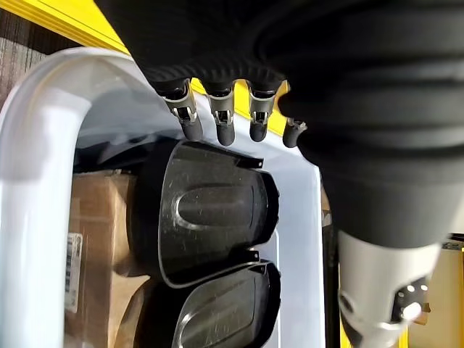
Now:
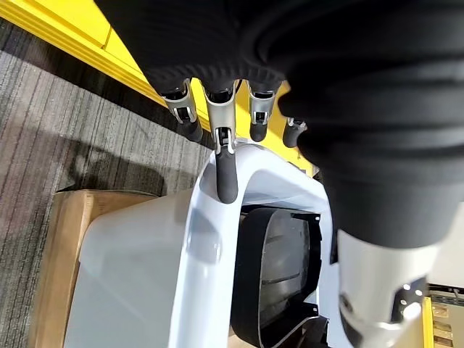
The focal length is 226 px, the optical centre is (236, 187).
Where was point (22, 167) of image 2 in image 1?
out of view
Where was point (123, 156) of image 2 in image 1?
hidden
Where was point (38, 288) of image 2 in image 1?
out of view
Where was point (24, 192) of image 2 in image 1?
out of view
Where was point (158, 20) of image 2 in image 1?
on the gripper
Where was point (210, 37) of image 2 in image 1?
on the gripper
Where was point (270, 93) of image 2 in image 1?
on the gripper
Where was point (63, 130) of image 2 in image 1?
out of view
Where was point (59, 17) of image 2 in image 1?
out of view
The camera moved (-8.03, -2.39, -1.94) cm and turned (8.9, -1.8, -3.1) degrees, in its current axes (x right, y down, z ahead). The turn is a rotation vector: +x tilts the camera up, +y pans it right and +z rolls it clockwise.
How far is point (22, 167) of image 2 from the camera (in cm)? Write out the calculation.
In image 1: out of view, so can't triangulate
Depth ≈ 41.6 cm
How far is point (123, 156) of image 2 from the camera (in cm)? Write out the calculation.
In image 1: hidden, so can't triangulate
Depth ≈ 54.9 cm
